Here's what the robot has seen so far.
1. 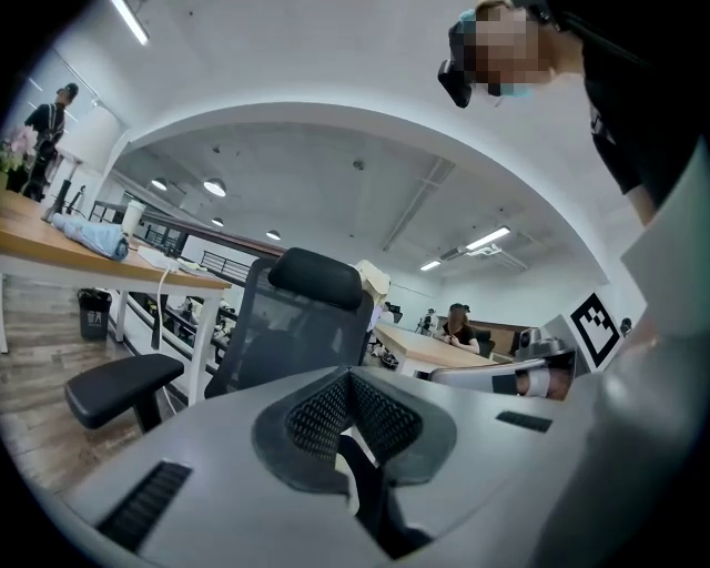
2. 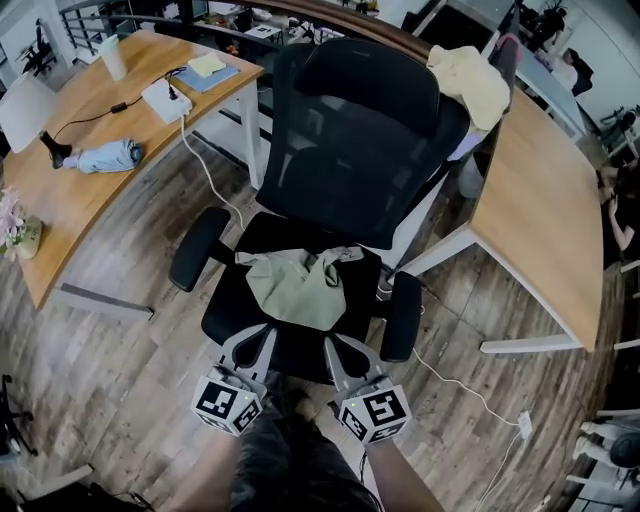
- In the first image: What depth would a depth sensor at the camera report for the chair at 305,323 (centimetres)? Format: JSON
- {"value_cm": 57}
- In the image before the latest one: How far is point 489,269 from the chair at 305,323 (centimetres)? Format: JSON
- {"value_cm": 571}
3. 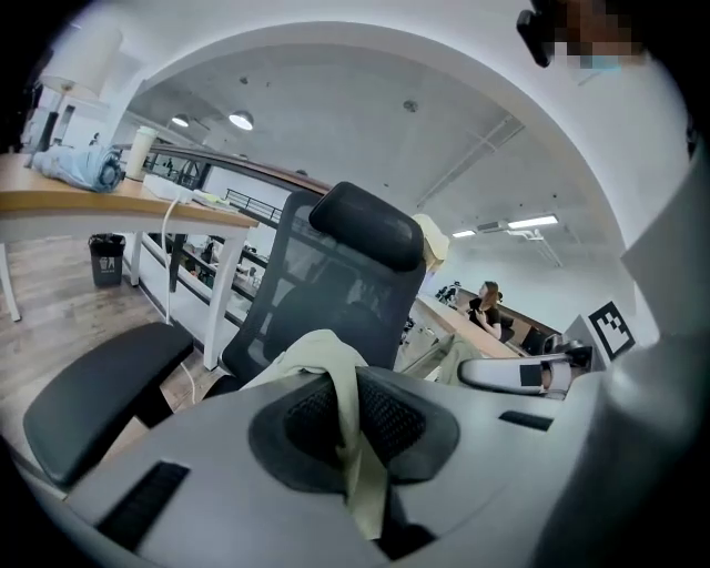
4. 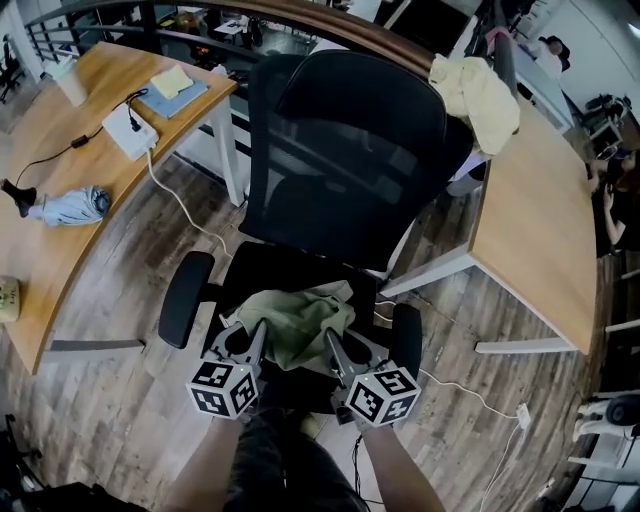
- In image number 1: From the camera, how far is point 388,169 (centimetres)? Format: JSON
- {"value_cm": 278}
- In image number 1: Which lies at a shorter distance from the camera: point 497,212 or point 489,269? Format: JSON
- {"value": "point 497,212"}
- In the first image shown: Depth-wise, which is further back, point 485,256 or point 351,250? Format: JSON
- {"value": "point 351,250"}
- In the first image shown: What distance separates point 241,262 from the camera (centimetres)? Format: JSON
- {"value_cm": 603}
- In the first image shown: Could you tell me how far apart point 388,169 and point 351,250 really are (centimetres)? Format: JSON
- {"value_cm": 356}
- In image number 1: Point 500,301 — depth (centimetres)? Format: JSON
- {"value_cm": 356}
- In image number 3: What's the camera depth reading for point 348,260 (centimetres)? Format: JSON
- {"value_cm": 49}
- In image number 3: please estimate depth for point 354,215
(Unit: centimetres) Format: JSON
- {"value_cm": 44}
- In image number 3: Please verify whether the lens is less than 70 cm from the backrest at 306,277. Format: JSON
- {"value": true}
